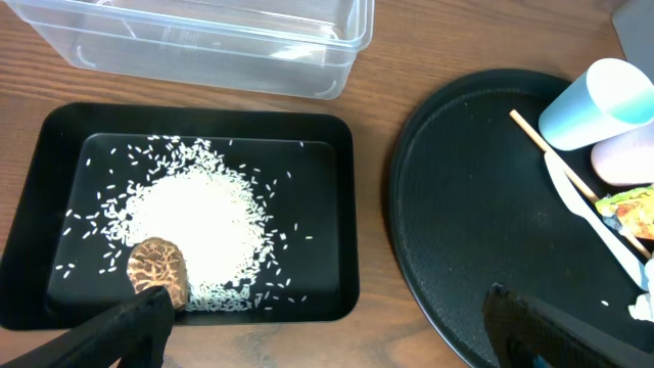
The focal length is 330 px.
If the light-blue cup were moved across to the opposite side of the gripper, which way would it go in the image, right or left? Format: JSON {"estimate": "left"}
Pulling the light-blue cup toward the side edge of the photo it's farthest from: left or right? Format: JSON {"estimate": "left"}
